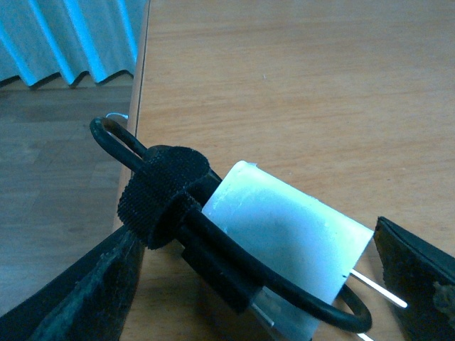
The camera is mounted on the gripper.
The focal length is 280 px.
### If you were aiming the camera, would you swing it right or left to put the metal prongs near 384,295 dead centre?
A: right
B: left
A

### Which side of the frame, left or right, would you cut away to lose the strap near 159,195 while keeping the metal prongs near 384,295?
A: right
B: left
B

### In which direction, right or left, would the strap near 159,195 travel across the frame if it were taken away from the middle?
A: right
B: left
B

